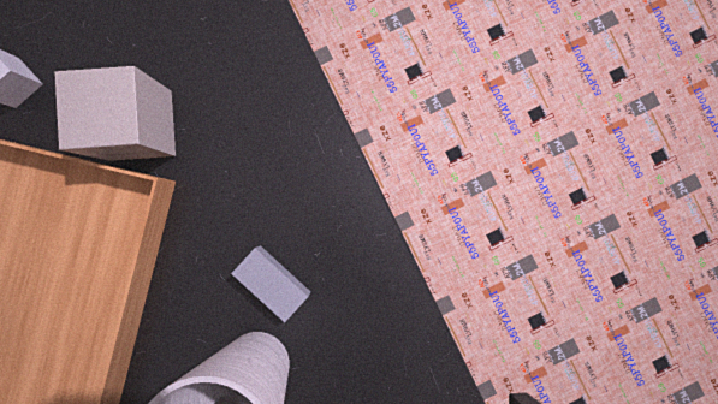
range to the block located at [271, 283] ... 27 cm
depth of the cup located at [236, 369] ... 20 cm
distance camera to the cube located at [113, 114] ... 24 cm
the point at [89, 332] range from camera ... 28 cm
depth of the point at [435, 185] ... 114 cm
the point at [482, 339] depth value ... 112 cm
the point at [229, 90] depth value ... 29 cm
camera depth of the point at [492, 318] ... 113 cm
